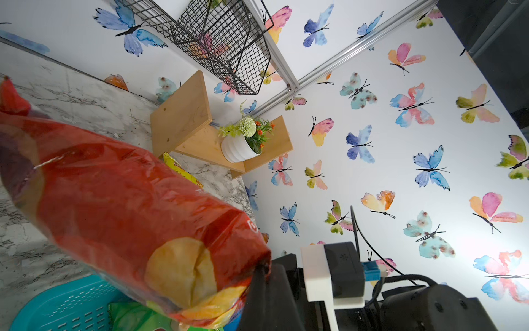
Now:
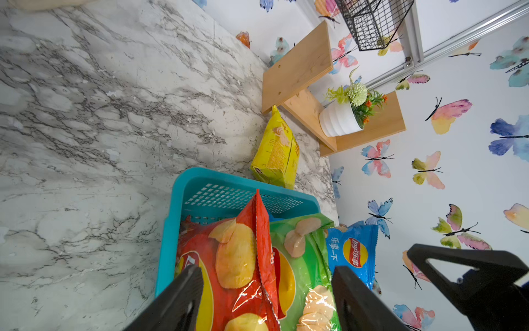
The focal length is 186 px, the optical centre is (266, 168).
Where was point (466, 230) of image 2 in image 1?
[343, 218]
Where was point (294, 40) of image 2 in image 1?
[179, 79]
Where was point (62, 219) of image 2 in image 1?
out of view
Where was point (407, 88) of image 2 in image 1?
[292, 108]
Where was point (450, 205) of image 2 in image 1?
[332, 201]
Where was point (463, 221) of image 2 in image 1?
[341, 211]
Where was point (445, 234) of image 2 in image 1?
[333, 224]
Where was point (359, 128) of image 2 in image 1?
[256, 154]
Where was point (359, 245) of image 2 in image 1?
hidden
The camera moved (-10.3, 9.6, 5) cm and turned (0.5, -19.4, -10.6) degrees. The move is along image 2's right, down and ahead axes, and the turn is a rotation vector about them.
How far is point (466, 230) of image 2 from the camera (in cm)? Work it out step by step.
Same point in image 1: (343, 218)
Lens distortion: small
With the camera's turn undone = (343, 218) rotated by (-0.5, 19.4, 10.6) degrees = (418, 255)
Shift in x = 418 − 466 = -48 px
Pixels from centre = 418 − 266 = 152 px
Depth = (focal length × move right − pixels from centre × move ahead) / shift = (186 × (-10.3) − 152 × 5) / (-48) = (-1915.8 − 760) / (-48) = -2675.8 / (-48) = 55.7 cm
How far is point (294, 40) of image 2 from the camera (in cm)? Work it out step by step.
Same point in image 1: (179, 79)
Lens distortion: small, but non-square pixels can throw off triangulation
Estimated depth ≈ 59.9 cm
